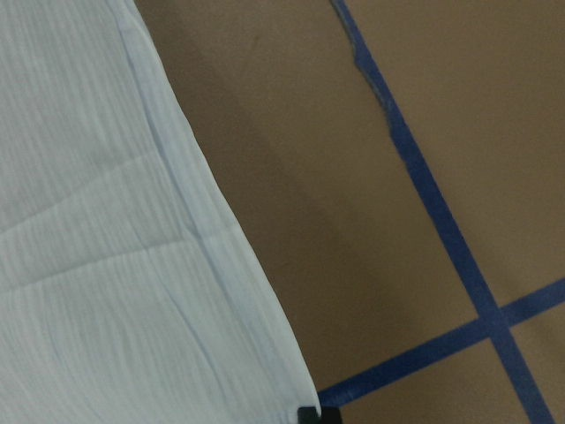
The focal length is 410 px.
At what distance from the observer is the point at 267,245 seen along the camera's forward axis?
7.56 inches

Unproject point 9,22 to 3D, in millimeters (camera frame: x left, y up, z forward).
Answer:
(140, 96, 207)

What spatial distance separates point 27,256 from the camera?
19.5 centimetres

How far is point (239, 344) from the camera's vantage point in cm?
18.1

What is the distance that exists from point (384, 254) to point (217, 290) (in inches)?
3.09

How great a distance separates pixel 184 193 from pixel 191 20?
0.087 metres

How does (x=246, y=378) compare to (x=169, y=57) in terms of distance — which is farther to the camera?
(x=169, y=57)

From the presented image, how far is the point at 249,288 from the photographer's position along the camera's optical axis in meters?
0.184

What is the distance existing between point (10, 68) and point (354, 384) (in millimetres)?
227

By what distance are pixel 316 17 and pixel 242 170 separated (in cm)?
8.4

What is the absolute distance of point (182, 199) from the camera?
0.193 metres

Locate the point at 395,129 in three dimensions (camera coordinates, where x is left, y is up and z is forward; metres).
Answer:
(-0.053, 0.039, 0.194)

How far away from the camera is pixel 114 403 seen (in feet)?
0.608

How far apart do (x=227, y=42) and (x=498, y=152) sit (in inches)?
5.53

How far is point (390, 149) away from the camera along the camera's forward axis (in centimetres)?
19.3

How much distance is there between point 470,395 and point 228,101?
6.94 inches

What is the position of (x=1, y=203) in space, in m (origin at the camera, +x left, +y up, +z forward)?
(0.137, 0.003, 0.198)

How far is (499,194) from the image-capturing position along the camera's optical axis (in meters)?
0.189

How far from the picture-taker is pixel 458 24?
0.197 m

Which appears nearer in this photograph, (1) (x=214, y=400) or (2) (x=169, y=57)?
(1) (x=214, y=400)
